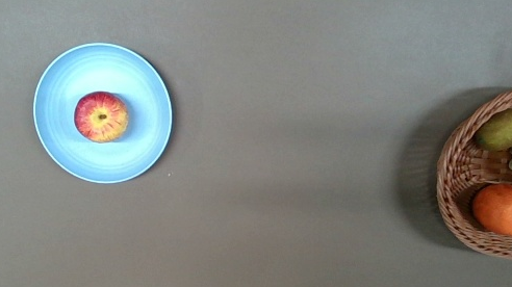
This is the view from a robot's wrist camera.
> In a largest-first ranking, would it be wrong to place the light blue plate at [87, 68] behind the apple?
Yes.
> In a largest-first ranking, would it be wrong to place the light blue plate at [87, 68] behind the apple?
Yes.
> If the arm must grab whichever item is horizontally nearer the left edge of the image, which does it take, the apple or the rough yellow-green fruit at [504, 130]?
The apple.
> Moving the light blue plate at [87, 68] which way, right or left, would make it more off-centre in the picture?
Left.
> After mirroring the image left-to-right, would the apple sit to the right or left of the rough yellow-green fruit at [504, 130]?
Right.
